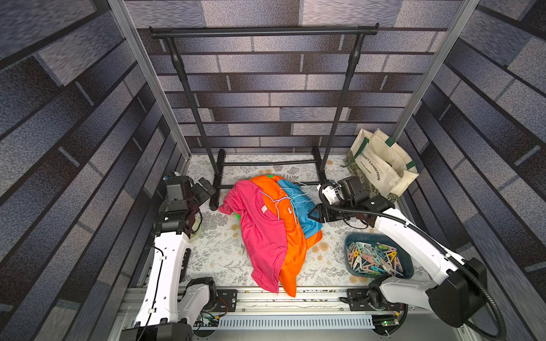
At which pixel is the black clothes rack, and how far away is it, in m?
(318, 163), 1.151 m
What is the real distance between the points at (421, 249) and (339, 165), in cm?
75.1
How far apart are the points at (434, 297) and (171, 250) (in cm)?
58.0
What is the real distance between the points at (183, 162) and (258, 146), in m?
0.470
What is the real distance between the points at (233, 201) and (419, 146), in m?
0.906
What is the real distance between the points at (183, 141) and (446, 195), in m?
1.286
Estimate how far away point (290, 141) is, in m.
1.215
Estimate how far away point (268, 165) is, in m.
1.166
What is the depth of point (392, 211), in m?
0.540
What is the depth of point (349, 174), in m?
1.142
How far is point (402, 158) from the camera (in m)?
0.982
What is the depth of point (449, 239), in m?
0.806
